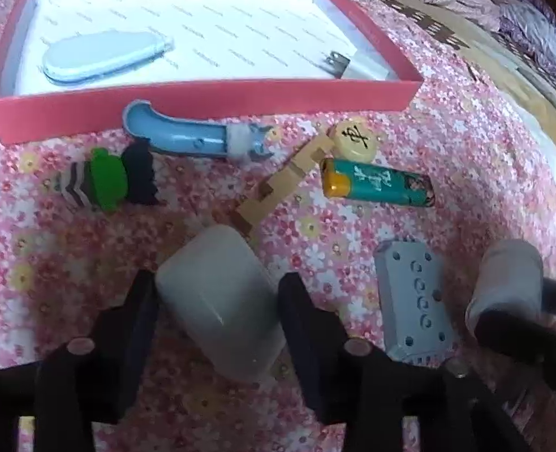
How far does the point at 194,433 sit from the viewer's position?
113 mm

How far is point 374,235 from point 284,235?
0.175 ft

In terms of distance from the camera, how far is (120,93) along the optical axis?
0.141m

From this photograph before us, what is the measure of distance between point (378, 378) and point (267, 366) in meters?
0.054

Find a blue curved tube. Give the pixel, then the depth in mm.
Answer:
(185, 133), 163 mm

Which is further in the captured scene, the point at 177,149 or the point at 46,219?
the point at 177,149

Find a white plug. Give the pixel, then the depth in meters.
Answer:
[349,65], 0.221 meters

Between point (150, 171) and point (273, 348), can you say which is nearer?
point (273, 348)

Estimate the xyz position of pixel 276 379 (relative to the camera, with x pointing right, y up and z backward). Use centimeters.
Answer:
(0.1, -6.4, -13.4)

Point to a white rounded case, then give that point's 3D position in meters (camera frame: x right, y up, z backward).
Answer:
(219,308), at (-0.017, -0.026, -0.105)

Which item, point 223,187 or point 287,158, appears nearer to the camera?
point 223,187

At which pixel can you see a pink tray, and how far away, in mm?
(202,102), 170 mm

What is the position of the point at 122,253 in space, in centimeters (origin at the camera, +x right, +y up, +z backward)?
(-6.6, -1.3, -13.7)

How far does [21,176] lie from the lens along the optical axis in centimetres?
13.4

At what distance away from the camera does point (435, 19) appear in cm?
60.5

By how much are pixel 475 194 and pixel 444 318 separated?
0.115 metres

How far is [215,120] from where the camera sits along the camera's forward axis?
18.8 centimetres

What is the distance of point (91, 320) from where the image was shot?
120mm

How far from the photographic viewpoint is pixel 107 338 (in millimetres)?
78

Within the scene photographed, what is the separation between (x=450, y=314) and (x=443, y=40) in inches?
19.81

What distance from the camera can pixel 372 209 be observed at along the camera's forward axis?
19.5 centimetres

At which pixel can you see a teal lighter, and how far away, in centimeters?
[376,186], 19.1 centimeters
